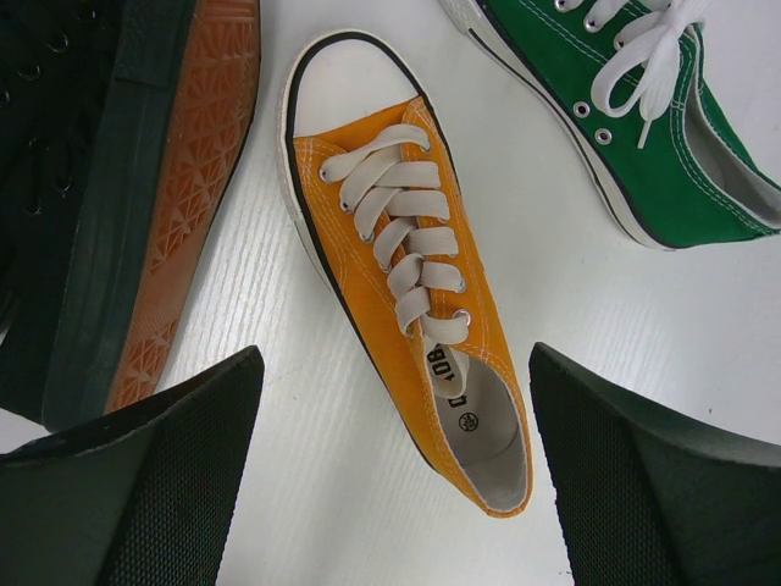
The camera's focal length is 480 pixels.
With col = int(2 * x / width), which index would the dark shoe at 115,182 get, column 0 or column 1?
Column 0.
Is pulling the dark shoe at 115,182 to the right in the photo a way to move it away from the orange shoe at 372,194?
No.
